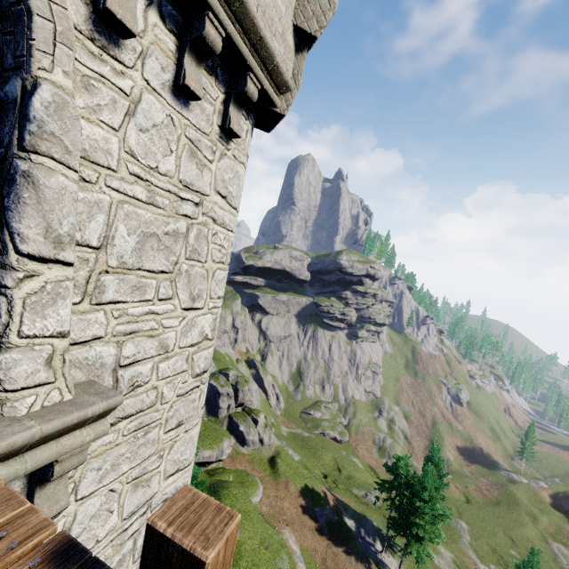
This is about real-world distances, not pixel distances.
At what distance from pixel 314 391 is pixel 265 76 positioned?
75563mm

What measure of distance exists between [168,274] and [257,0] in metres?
3.94

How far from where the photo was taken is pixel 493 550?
46.0 metres

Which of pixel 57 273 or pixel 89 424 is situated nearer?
pixel 57 273

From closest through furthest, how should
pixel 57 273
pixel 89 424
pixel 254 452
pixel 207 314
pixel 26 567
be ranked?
1. pixel 26 567
2. pixel 57 273
3. pixel 89 424
4. pixel 207 314
5. pixel 254 452

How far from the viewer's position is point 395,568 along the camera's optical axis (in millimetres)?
33438

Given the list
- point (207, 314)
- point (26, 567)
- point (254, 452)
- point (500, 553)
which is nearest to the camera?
point (26, 567)

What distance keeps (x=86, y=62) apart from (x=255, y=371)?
66.6 m

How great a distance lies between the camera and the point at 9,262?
2311 mm

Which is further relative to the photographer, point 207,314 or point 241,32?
point 207,314

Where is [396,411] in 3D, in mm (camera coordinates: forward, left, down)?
(77875, -30542, 34679)

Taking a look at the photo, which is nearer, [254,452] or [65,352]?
[65,352]

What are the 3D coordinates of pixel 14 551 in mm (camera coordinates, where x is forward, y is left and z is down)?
(1439, 1365, 1352)

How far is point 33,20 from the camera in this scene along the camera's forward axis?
2168 mm

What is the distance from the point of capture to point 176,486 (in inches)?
206

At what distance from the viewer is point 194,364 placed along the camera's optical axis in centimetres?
500

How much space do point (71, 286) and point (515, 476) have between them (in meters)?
97.4

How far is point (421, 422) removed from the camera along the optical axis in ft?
252

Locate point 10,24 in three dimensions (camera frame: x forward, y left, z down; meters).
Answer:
(2.26, 2.18, -2.07)

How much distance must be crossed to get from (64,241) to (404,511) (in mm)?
40888

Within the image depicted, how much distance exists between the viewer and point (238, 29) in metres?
3.82

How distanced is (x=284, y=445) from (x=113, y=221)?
56.8 meters

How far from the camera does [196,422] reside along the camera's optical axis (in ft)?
17.9
